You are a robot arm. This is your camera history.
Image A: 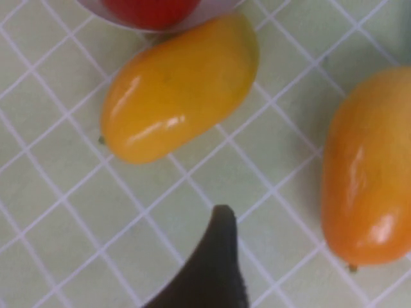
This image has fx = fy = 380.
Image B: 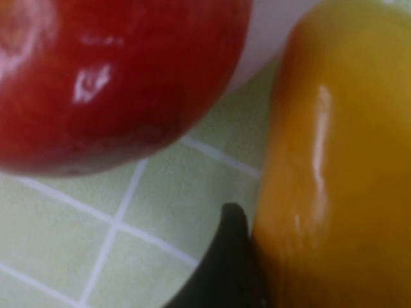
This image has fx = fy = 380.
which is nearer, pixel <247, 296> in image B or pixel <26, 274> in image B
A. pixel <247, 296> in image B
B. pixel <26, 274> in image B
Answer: A
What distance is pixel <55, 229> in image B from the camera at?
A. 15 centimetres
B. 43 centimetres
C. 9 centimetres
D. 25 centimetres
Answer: A
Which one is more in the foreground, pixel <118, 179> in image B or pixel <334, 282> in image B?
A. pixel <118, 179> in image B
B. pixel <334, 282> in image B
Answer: B
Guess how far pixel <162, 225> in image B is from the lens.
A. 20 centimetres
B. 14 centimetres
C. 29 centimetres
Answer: B
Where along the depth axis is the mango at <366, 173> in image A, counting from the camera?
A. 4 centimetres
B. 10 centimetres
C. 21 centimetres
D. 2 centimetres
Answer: C
